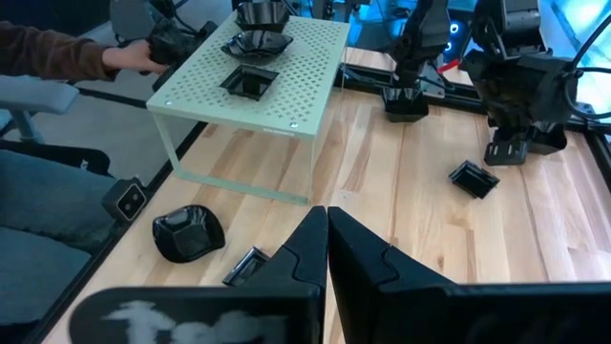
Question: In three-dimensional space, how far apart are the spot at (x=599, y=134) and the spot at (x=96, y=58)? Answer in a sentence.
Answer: They're about 967 millimetres apart.

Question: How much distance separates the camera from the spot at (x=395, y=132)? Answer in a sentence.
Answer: It's 608 millimetres away.

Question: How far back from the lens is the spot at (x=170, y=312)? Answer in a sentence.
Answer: The depth is 35 millimetres.

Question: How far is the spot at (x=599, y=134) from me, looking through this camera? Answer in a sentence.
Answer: It's 589 millimetres away.

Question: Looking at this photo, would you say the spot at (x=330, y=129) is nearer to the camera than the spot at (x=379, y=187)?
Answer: no

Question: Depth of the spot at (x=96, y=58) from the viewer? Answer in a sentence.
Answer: The camera is 575 millimetres from the spot at (x=96, y=58).

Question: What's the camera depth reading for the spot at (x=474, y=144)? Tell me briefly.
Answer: 589 millimetres.

